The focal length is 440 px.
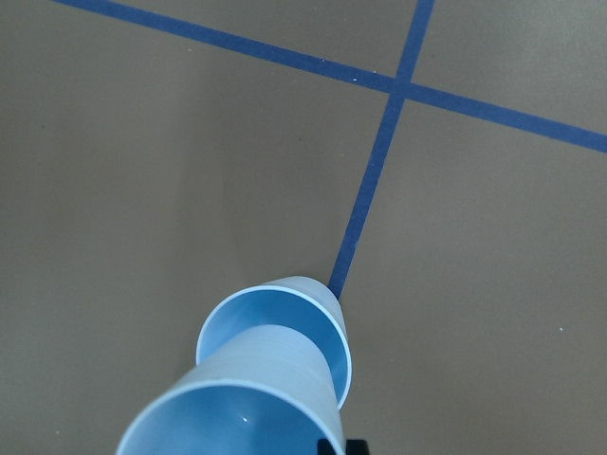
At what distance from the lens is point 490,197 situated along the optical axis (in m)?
0.271

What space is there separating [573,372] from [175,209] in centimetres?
27.8

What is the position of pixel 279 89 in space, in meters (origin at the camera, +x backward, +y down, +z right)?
(-0.286, -0.089, -0.016)

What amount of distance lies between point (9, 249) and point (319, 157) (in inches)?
9.47

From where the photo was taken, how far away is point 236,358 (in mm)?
158

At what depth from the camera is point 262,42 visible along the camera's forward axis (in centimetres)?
28.6

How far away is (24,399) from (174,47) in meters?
0.285

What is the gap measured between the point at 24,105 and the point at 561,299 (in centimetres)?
38.7

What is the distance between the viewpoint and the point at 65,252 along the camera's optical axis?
12.52 inches

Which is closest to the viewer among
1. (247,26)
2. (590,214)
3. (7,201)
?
(590,214)

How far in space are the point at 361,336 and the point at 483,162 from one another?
13.5cm

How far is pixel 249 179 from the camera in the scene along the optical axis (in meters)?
0.293

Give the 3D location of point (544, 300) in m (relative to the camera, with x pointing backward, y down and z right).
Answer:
(-0.270, 0.046, 0.149)

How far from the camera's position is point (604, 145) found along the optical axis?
25.9 cm

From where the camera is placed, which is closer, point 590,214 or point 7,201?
point 590,214

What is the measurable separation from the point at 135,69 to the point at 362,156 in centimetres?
16.7

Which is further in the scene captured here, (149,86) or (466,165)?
(149,86)

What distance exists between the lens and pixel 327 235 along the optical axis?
0.288m

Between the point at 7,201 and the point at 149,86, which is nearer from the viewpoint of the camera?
the point at 149,86

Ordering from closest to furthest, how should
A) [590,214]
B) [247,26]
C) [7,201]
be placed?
1. [590,214]
2. [247,26]
3. [7,201]

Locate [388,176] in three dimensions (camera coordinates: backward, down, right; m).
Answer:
(-0.279, -0.031, 0.054)

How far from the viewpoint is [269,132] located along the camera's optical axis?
289 mm

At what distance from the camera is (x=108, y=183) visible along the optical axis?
0.309m
